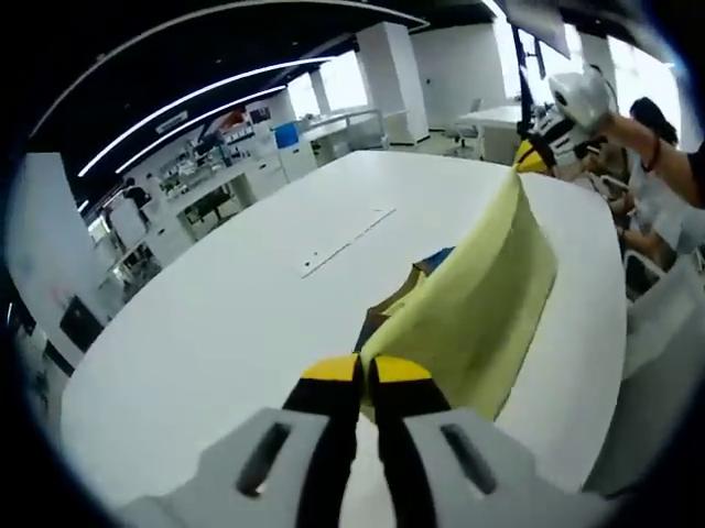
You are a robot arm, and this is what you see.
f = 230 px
Q: Is pixel (440, 411) more distant from the camera than 0.04 m? (yes/no)
A: Yes
Q: Hey, which is nearer the camera, pixel (344, 372) or pixel (315, 409)?
A: Pixel (315, 409)
Q: Between pixel (263, 152) and pixel (433, 267), which is nearer the lens?
A: Pixel (433, 267)
Q: closer to camera: pixel (393, 76) or pixel (345, 235)?
A: Pixel (345, 235)
Q: What's the 3D distance pixel (433, 267) to pixel (345, 235)? (Unit: m)
A: About 0.229 m
Q: Pixel (440, 411) is how far from pixel (344, 372)? (Unit: m)
A: About 0.047 m
